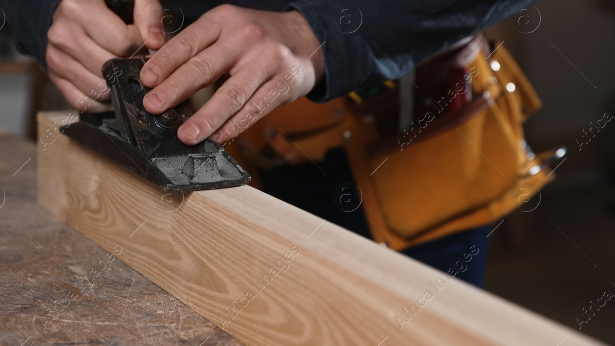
Figure out the depth difference between the spot at (513, 141) and the closer spot at (197, 61)
In centimeters, please. Answer: about 27.5 centimetres
Camera-wise, the yellow tool pouch or the spot at (95, 183), which is closer? Answer: the spot at (95, 183)
For this image, determine the depth of the spot at (276, 35). In centimeters, please. Answer: about 92.3 centimetres
